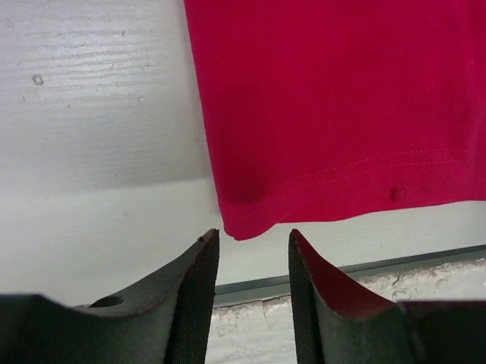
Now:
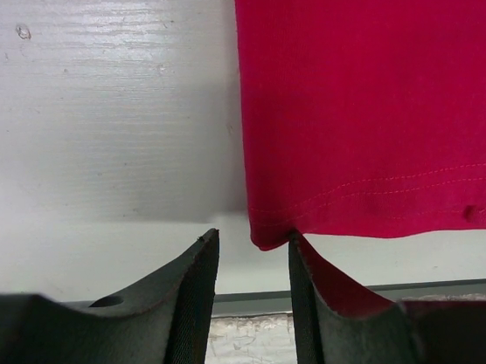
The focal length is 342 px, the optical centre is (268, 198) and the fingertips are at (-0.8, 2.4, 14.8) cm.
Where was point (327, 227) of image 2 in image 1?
[285, 216]
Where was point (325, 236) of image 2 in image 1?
[285, 224]
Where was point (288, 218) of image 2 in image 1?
[253, 211]
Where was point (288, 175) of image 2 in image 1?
[245, 174]
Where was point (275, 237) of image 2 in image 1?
[244, 227]
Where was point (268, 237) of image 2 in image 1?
[239, 228]
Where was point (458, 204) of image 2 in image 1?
[382, 188]
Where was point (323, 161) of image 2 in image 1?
[272, 161]
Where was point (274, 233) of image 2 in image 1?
[243, 224]
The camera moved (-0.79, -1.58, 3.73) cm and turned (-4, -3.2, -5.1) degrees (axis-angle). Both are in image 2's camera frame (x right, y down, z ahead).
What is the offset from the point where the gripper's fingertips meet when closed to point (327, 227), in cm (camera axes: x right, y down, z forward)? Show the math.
In image 1: (285, 216)
Lens distortion: small
Without the rotation = (285, 216) rotated by (4, 3.2, 5.1) degrees = (304, 194)
Disparity in y = 194 - 227 = -33 px
Pixels from centre = 194 - 198 = -4 px
Depth = (focal length × move down - pixels from centre × move ahead) / disparity = (342 × (-1.58) - (-4) × 3.73) / (-33) = (-540.36 - (-14.92)) / (-33) = -525.44 / (-33) = 15.9 cm
Right of the camera = (x - centre x) × depth / focal length = (327 - 268) × 15.9 / 342 = 2.7 cm
Down from the camera = (y - centre y) × depth / focal length = (227 - 198) × 15.9 / 342 = 1.3 cm
From the fingertips = (right, down, depth) - fingertips = (2.7, 1.3, 15.9) - (-0.8, 2.4, 14.8) = (3.5, -1.1, 1.1) cm
Would closing now pinch that exact spot? no
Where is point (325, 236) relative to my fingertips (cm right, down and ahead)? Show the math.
In image 1: (285, 224)
Lens distortion: small
Without the rotation = (285, 224) rotated by (4, 3.2, 5.1) degrees = (303, 202)
Disparity in y = 202 - 236 = -34 px
Pixels from centre = 202 - 198 = 4 px
Depth = (focal length × move down - pixels from centre × move ahead) / disparity = (342 × (-1.58) - 4 × 3.73) / (-34) = (-540.36 - 14.92) / (-34) = -555.28 / (-34) = 16.3 cm
Right of the camera = (x - centre x) × depth / focal length = (325 - 268) × 16.3 / 342 = 2.7 cm
Down from the camera = (y - centre y) × depth / focal length = (236 - 198) × 16.3 / 342 = 1.8 cm
From the fingertips = (right, down, depth) - fingertips = (2.7, 1.8, 16.3) - (-0.8, 2.4, 14.8) = (3.5, -0.6, 1.5) cm
Would closing now pinch that exact spot? maybe
